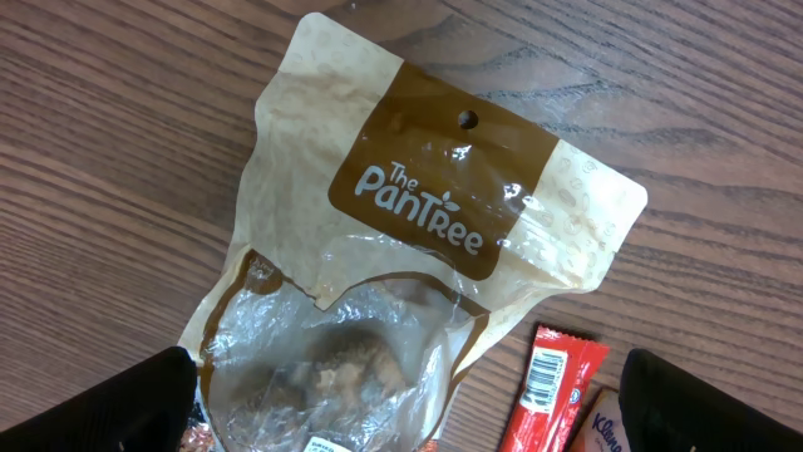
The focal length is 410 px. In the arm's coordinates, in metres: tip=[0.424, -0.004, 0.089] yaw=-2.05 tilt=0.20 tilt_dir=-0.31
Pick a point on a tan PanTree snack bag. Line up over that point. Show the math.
Tan PanTree snack bag: at (428, 217)
Going straight down, the gripper lands at: (406, 269)
Error right in the picture ≈ 0.008 m
Error up in the picture ≈ 0.021 m
Picture right, in the arm's axes = (cos(yaw), sin(yaw)) = (cos(-2.05), sin(-2.05)) = (-0.461, -0.887)
Picture up, in the arm's axes = (-sin(yaw), cos(yaw)) = (0.887, -0.461)
Move = error right × picture right + error up × picture up = 0.008 × (-0.461, -0.887) + 0.021 × (0.887, -0.461) = (0.015, -0.017) m
Goal = tip + move = (0.424, -0.004) + (0.015, -0.017) = (0.439, -0.021) m
Length of the move = √(0.015² + (-0.017)²) = 0.023 m
Lined up before moving (within 0.02 m)? 0.023 ≥ 0.02, so no
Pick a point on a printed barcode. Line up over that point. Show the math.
Printed barcode: at (547, 363)
Going straight down, the gripper lands at: (406, 269)
Error right in the picture ≈ 0.066 m
Error up in the picture ≈ -0.053 m
Picture right, in the arm's axes = (cos(yaw), sin(yaw)) = (cos(-2.05), sin(-2.05)) = (-0.461, -0.887)
Picture up, in the arm's axes = (-sin(yaw), cos(yaw)) = (0.887, -0.461)
Move = error right × picture right + error up × picture up = 0.066 × (-0.461, -0.887) + (-0.053) × (0.887, -0.461) = (-0.077, -0.034) m
Goal = tip + move = (0.424, -0.004) + (-0.077, -0.034) = (0.347, -0.038) m
Length of the move = √((-0.077)² + (-0.034)²) = 0.084 m
Lined up before moving (within 0.02 m)? 0.084 ≥ 0.02, so no
